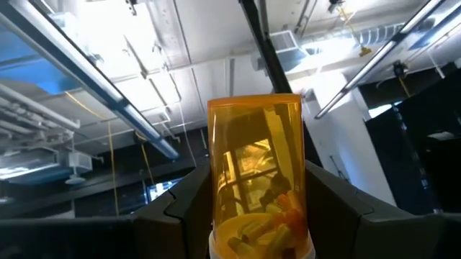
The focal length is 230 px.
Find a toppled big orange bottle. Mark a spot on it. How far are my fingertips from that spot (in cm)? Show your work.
Where the fingertips would meet: at (254, 172), depth ≈ 11.0 cm
Toppled big orange bottle: at (255, 122), depth ≈ 8.6 cm
Forward = object depth - fingertip depth = 8.6 - 11.0 = -2.4 cm
Right of the fingertips ≈ -0.2 cm
Down from the fingertips ≈ -2.2 cm
Total distance = √(forward² + right² + down²) = √((-2.4)² + (-0.2)² + (-2.2)²) = 3.3 cm
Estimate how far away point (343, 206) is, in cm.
6.6
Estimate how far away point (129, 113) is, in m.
2.39
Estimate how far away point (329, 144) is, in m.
4.35
